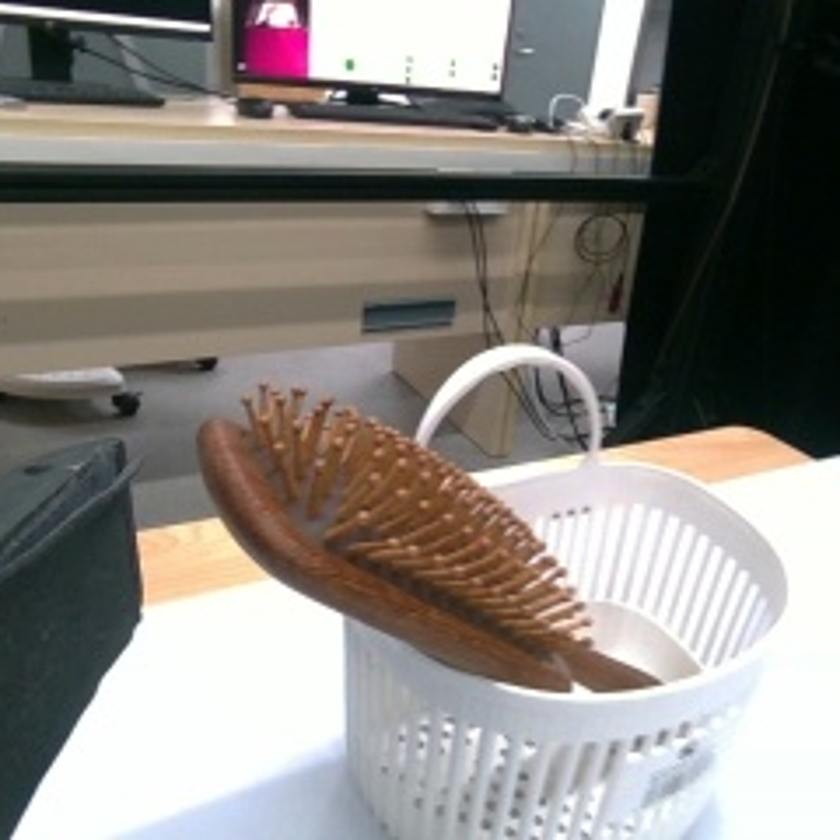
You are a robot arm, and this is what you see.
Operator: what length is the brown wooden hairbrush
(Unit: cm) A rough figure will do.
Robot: 12
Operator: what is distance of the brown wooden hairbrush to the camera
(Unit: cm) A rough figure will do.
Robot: 18
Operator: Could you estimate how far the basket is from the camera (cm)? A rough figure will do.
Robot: 22
